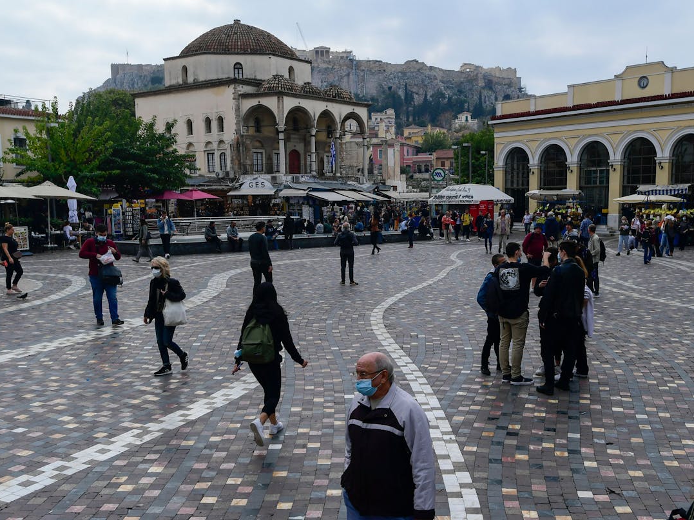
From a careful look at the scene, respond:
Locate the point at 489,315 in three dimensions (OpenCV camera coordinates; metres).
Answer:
(1.84, 0.71, 8.41)

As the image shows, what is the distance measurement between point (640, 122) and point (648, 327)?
29.8m

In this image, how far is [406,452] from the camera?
3558 mm

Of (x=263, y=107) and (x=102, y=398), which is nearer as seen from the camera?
(x=102, y=398)

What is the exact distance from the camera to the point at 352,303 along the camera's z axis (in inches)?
558

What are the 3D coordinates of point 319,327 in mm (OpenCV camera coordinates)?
(-466, 1201, 11759)

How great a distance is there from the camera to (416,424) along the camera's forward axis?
3.49 metres

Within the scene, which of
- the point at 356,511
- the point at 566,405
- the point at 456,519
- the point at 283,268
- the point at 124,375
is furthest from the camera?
the point at 283,268

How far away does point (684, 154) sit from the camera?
3622 cm

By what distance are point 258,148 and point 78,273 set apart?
115 feet

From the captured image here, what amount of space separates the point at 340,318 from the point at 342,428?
5.64 m

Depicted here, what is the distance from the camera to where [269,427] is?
679 centimetres

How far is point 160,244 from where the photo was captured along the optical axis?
83.8ft

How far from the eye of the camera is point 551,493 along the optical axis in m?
5.28

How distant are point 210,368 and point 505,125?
128 ft

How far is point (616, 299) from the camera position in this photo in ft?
46.4

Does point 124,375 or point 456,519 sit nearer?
point 456,519

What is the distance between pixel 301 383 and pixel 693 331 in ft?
22.6

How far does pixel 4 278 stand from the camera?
19047mm

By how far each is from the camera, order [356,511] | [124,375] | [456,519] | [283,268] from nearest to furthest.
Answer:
1. [356,511]
2. [456,519]
3. [124,375]
4. [283,268]

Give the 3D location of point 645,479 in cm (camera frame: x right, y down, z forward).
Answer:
(255, 188, 547)

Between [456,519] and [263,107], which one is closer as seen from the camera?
[456,519]

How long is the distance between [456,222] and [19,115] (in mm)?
24197
